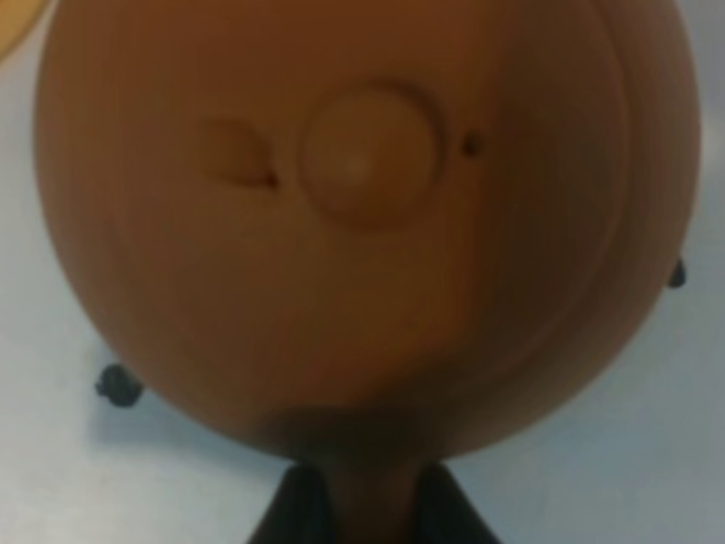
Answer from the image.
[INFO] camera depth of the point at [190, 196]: 13 centimeters
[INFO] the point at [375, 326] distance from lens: 13 centimeters
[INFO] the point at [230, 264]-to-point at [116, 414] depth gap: 3 centimeters
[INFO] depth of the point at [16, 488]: 16 centimeters
